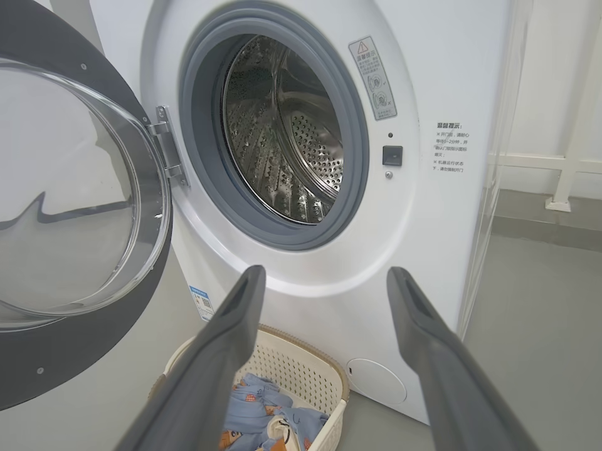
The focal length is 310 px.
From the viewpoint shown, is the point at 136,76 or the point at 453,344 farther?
the point at 136,76

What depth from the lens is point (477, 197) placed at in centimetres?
29.6

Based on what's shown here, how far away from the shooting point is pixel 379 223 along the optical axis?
39.1 cm

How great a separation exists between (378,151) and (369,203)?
0.07 m

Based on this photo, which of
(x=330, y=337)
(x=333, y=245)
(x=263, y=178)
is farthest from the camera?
(x=263, y=178)

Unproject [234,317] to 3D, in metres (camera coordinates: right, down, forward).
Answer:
(-0.018, 0.025, 0.083)

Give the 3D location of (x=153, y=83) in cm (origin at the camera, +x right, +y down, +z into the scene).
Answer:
(-24.0, -23.0, 52.7)

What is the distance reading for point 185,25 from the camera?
44.6 cm

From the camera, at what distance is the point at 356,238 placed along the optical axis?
423 mm

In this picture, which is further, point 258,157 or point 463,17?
point 258,157

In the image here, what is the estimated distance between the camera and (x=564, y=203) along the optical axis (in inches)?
38.29

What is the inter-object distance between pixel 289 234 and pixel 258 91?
0.42 metres

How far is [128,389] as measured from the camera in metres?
0.65

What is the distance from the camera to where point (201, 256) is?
0.64 metres

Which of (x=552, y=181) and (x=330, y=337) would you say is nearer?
(x=330, y=337)

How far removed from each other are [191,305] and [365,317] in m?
0.60

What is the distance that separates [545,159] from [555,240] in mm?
269

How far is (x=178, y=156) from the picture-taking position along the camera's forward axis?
1.863 feet

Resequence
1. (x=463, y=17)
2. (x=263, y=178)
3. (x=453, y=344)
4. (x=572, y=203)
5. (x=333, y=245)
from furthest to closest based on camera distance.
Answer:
1. (x=572, y=203)
2. (x=263, y=178)
3. (x=333, y=245)
4. (x=463, y=17)
5. (x=453, y=344)

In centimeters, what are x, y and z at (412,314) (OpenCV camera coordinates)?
(3.0, 2.4, 8.0)

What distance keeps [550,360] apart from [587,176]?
780 mm

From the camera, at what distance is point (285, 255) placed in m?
0.52

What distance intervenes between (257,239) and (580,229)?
98.7 centimetres
